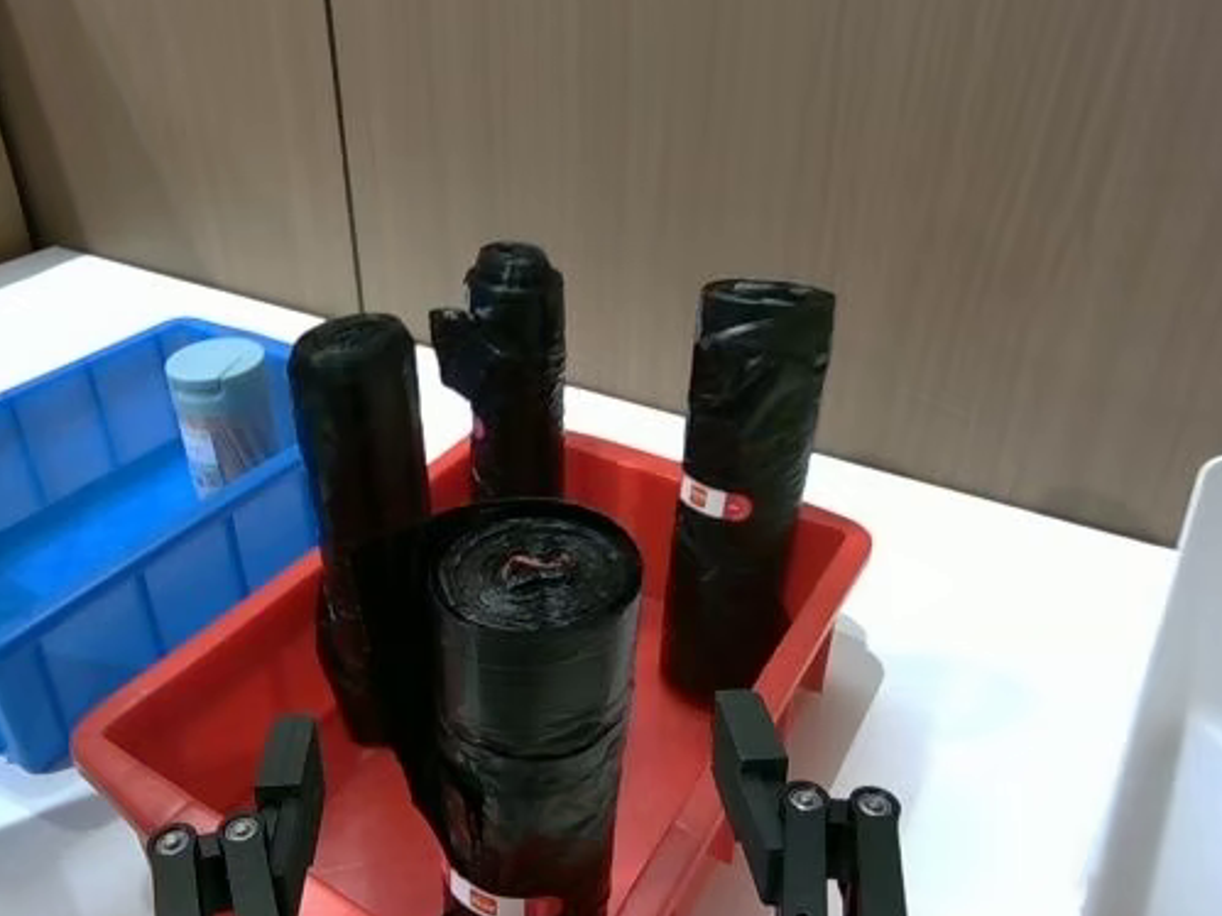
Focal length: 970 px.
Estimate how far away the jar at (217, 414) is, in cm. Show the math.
Real size ≈ 4.5 cm
Endpoints: (180, 424), (270, 400)
Size in the image = √((270 - 180)² + (424 - 400)²) = 93 px
Depth = focal length × real size / size in the image = 970 × 4.5 / 93 = 46.9 cm
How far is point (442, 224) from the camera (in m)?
0.632
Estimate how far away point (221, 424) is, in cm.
47.7
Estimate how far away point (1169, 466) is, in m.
0.450
